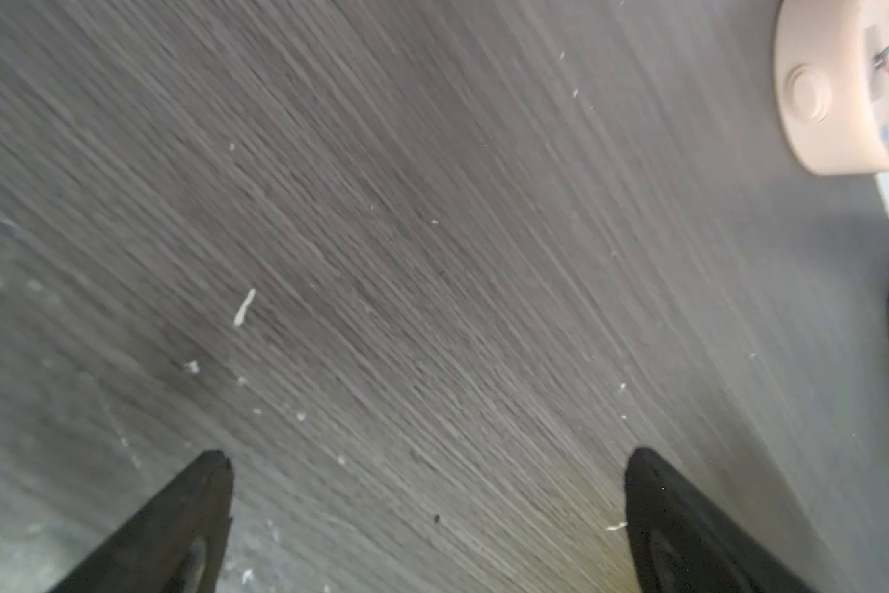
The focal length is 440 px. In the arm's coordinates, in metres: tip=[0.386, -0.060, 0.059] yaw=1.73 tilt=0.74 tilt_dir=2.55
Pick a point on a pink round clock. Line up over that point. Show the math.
Pink round clock: pixel (848, 65)
Where the gripper would land: (341, 426)
Error right in the picture ≈ 0.272 m
Error up in the picture ≈ 0.140 m
Picture right, in the arm's axes = (cos(yaw), sin(yaw)) = (cos(1.73), sin(1.73)) = (-0.159, 0.987)
Picture up, in the arm's axes = (-sin(yaw), cos(yaw)) = (-0.987, -0.159)
Move = error right * picture right + error up * picture up = 0.272 * (-0.159, 0.987) + 0.140 * (-0.987, -0.159) = (-0.181, 0.246) m
Goal = tip + move = (0.386, -0.060) + (-0.181, 0.246) = (0.205, 0.186) m
Length of the move = sqrt((-0.181)^2 + 0.246^2) = 0.305 m
Lined up before moving (within 0.02 m)? 0.305 >= 0.02, so no
